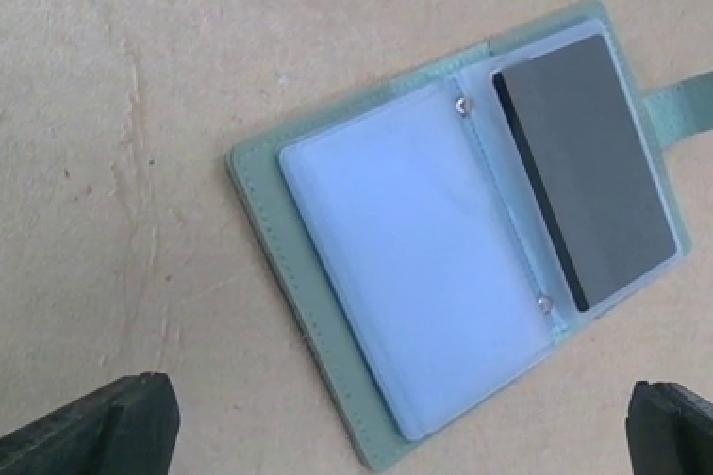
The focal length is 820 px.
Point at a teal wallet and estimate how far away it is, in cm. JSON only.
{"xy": [461, 200], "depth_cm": 25.5}
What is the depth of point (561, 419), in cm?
28.7
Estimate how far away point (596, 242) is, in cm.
28.3
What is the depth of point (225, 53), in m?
0.227
